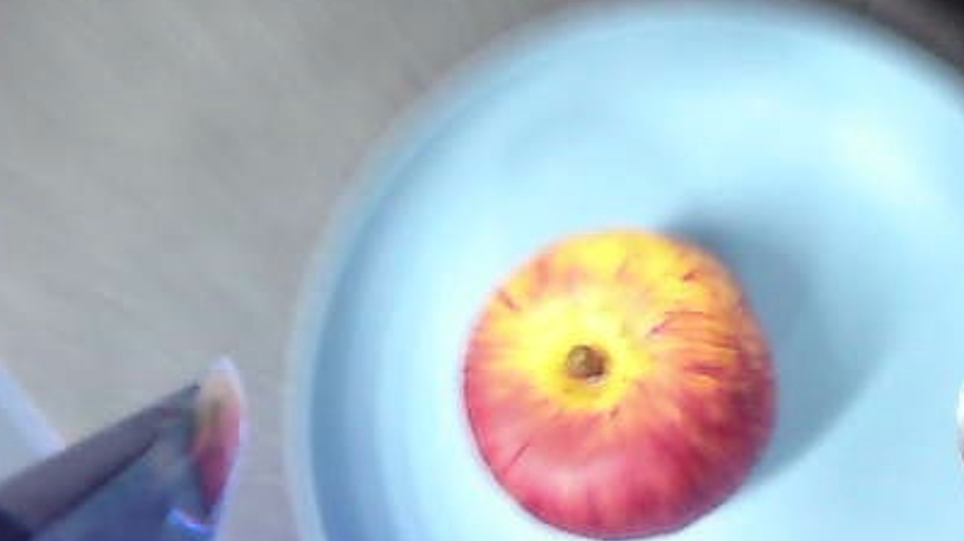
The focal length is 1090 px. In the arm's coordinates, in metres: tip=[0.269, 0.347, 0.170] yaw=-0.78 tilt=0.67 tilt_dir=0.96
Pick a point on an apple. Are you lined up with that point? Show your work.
Apple: at (622, 385)
Spot straight below the gripper: (660, 444)
Gap right in the picture: about -0.008 m
Gap up in the picture: about 0.012 m
Picture right, in the arm's axes = (cos(yaw), sin(yaw)) = (cos(-0.78), sin(-0.78)) = (0.711, -0.703)
Picture up, in the arm's axes = (-sin(yaw), cos(yaw)) = (0.703, 0.711)
Move = gap right * picture right + gap up * picture up = -0.008 * (0.711, -0.703) + 0.012 * (0.703, 0.711) = (0.003, 0.014) m
New position = tip + move = (0.269, 0.347) + (0.003, 0.014) = (0.272, 0.361) m
Length of the move = sqrt(0.003^2 + 0.014^2) = 0.014 m
Lined up (within 0.02 m)? 0.014 < 0.02, so yes
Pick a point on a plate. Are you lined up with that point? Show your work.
Plate: at (880, 245)
Spot straight below the gripper: (660, 444)
Gap right in the picture: about 0.053 m
Gap up in the picture: about 0.053 m
Picture right, in the arm's axes = (cos(yaw), sin(yaw)) = (cos(-0.78), sin(-0.78)) = (0.711, -0.703)
Picture up, in the arm's axes = (-sin(yaw), cos(yaw)) = (0.703, 0.711)
Move = gap right * picture right + gap up * picture up = 0.053 * (0.711, -0.703) + 0.053 * (0.703, 0.711) = (0.075, 0.000) m
New position = tip + move = (0.269, 0.347) + (0.075, 0.000) = (0.344, 0.347) m
Length of the move = sqrt(0.075^2 + 0.000^2) = 0.075 m
Lined up (within 0.02 m)? 0.075 >= 0.02, so no
